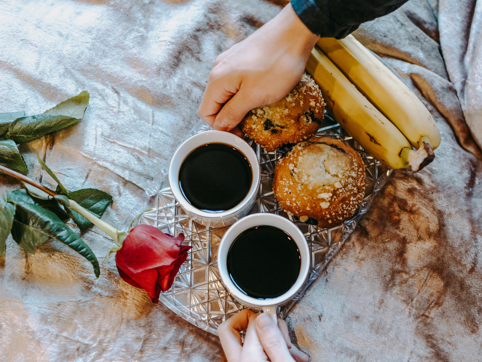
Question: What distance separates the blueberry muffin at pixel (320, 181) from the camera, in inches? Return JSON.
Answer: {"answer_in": 18.4}

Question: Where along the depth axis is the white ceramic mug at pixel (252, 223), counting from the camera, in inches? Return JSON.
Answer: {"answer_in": 19.0}

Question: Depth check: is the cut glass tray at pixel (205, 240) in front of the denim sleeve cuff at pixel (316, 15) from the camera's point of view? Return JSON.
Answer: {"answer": false}

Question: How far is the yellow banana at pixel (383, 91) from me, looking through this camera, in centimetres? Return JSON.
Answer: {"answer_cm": 49.3}

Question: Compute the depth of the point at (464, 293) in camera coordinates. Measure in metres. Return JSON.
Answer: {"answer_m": 0.528}

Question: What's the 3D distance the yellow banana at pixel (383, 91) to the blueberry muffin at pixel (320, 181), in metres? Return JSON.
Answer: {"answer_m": 0.113}

